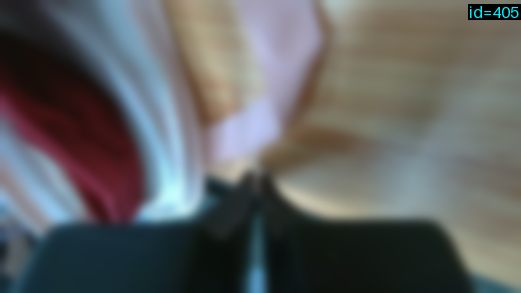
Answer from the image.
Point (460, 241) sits 116 millimetres from the camera.
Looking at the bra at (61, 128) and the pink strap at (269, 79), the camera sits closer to the pink strap.
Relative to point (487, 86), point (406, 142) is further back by 24 millimetres.
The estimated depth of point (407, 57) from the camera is 75 millimetres.
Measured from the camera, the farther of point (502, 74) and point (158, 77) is point (158, 77).
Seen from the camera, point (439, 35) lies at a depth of 68 millimetres.
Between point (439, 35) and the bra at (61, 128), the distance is 147 millimetres.
